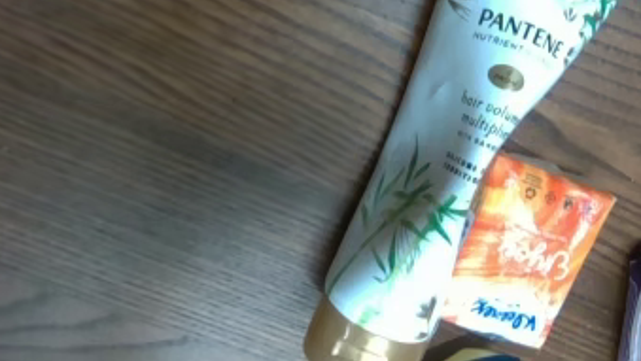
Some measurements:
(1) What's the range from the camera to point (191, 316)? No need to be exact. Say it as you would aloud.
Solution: Two hundred eighty-one millimetres.
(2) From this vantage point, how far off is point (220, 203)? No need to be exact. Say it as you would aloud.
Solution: Two hundred sixty-three millimetres.
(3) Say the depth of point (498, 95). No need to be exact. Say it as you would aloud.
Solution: Two hundred millimetres.
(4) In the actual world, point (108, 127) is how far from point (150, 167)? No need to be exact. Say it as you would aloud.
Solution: Twenty-two millimetres.
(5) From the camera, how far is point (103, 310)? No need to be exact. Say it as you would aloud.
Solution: Two hundred seventy-nine millimetres.
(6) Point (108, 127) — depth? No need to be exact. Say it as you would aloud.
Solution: Two hundred fifty-one millimetres.
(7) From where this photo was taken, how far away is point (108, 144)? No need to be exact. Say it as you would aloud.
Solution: Two hundred fifty-four millimetres.
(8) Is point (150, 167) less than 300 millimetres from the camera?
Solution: Yes.
